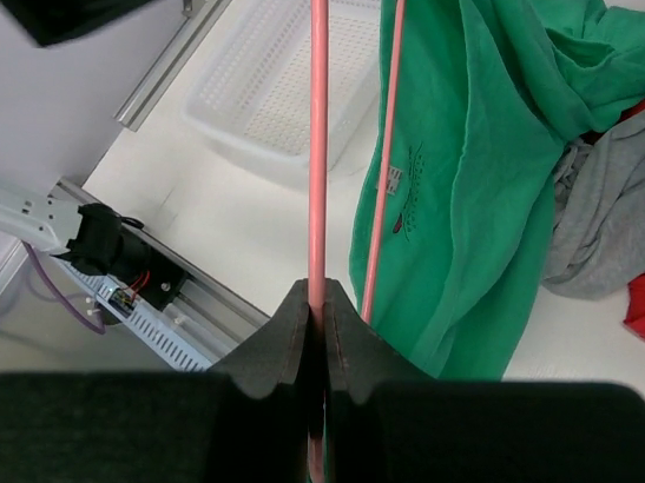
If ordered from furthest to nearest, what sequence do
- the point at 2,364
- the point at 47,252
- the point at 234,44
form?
the point at 2,364
the point at 234,44
the point at 47,252

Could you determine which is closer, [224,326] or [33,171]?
[224,326]

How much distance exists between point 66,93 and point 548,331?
840 mm

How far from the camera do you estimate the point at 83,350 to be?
0.703 m

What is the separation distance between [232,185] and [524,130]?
0.450m

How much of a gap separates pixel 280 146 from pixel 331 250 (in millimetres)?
196

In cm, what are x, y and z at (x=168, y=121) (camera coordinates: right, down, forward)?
(-27.9, -21.6, 82.4)

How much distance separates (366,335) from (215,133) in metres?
0.565

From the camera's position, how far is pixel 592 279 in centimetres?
43.6

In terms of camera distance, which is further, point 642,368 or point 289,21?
point 289,21

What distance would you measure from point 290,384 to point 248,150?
54.4 centimetres

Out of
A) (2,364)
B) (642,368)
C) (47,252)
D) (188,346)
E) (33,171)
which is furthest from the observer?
(33,171)

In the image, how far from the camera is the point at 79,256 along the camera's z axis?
58.5 cm

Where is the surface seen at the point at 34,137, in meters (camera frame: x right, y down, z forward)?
(-0.507, -0.184, 0.797)

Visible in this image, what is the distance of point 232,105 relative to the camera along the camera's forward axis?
731 millimetres

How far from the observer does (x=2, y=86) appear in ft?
2.382

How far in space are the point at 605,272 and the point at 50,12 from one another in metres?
0.472

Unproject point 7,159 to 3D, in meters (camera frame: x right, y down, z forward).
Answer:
(-0.544, -0.141, 0.782)

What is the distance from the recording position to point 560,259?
43.9cm

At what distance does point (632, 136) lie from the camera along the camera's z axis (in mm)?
458

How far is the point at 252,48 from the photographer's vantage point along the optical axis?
2.369 feet

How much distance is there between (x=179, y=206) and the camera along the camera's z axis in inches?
28.91

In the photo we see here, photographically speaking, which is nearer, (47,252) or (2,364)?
(47,252)
